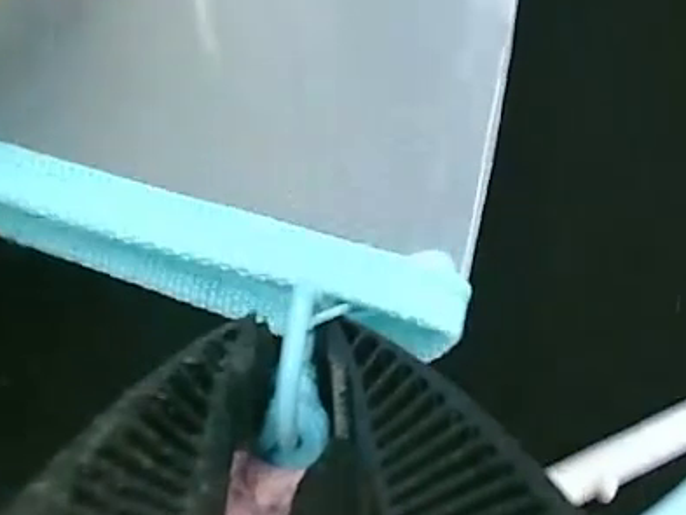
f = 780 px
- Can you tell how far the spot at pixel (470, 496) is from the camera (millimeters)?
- Depth: 95 mm.
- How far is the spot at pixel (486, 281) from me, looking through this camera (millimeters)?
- Roughly 237 mm from the viewpoint.
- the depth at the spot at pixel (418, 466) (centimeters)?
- It's about 10.0 cm away.
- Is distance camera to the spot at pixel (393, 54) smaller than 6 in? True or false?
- false
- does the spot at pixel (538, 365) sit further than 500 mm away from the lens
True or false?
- false
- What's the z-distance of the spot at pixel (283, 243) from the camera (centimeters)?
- 14.7 cm or so.
